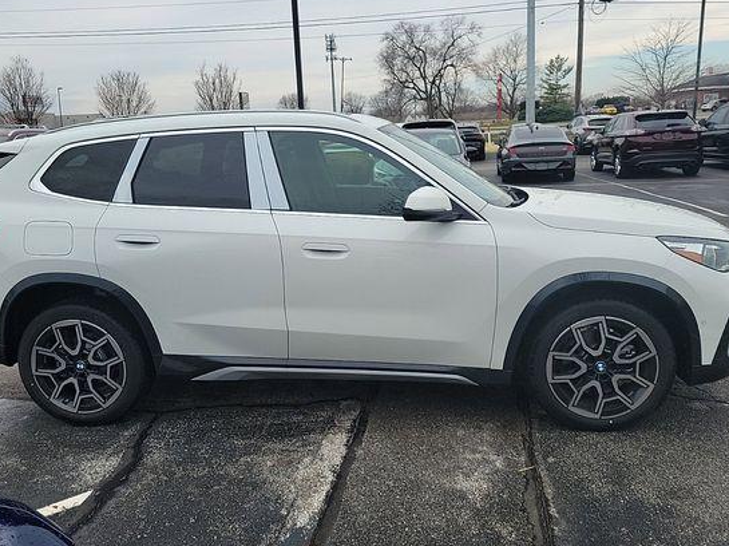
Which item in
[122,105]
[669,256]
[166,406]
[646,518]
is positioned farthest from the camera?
[122,105]

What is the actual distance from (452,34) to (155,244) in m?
64.4

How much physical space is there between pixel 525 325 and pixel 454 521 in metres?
1.11

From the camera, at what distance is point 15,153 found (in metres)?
3.96

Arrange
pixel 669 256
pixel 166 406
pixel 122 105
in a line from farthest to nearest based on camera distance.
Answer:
pixel 122 105
pixel 166 406
pixel 669 256

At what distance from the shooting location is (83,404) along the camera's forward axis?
3.93 m

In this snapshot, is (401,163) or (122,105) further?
(122,105)

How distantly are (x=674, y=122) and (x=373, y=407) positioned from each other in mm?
14782

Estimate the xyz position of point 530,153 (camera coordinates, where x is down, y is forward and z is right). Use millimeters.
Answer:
(-2881, 16029, 3988)

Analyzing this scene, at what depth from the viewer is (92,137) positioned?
390cm

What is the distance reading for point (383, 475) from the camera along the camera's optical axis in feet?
11.0

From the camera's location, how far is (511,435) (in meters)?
3.72

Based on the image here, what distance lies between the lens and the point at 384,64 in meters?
65.8

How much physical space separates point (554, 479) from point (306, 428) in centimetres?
140

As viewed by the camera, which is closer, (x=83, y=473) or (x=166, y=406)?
(x=83, y=473)

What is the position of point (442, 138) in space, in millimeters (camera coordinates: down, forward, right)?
(-2532, 12516, 1459)

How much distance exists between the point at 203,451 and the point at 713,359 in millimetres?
2780

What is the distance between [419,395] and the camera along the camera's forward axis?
424 cm

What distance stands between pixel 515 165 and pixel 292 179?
13.1 m

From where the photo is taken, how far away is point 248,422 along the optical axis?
397 cm

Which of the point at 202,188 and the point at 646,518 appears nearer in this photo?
the point at 646,518

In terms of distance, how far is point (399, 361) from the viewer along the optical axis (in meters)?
3.68

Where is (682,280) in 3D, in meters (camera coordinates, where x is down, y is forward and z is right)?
(0.04, 3.45, 1.64)
